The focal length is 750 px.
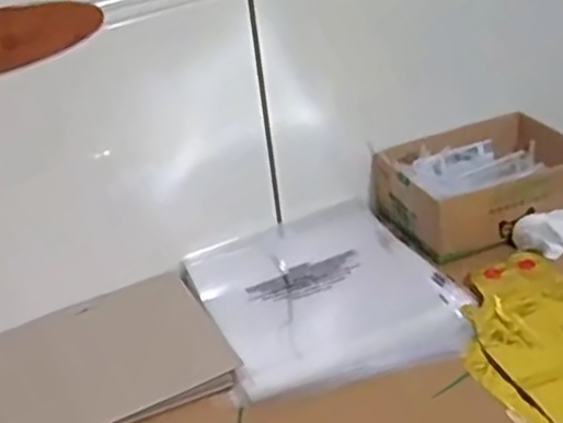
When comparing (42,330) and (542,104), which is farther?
(542,104)

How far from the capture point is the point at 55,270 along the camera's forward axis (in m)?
0.710

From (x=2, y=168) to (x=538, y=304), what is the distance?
19.31 inches

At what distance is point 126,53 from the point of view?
67.5 cm

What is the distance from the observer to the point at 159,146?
719mm

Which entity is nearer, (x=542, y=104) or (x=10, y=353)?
(x=10, y=353)

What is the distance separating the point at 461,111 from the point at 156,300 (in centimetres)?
83.3

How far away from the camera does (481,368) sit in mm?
606

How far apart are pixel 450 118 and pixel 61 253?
0.880 m

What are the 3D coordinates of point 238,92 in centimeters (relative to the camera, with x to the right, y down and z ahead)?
(-4.1, -11.4, 71.1)

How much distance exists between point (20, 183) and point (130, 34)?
170mm

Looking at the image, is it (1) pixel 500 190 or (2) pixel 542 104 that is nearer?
(1) pixel 500 190

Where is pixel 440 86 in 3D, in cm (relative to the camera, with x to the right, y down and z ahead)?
(29.7, -23.4, 140.0)

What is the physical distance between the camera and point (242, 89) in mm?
709

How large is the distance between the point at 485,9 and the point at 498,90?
0.145m

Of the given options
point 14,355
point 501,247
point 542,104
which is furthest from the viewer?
point 542,104

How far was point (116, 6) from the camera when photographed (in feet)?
2.167

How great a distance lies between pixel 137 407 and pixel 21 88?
11.61 inches

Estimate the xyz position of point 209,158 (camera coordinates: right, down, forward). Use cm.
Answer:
(-7.1, -5.3, 73.6)

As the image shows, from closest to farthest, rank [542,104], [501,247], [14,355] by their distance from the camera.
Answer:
[14,355]
[501,247]
[542,104]

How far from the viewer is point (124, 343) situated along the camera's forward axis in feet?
2.208

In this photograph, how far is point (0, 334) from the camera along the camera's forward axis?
27.18 inches

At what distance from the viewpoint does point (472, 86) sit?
137.7 cm
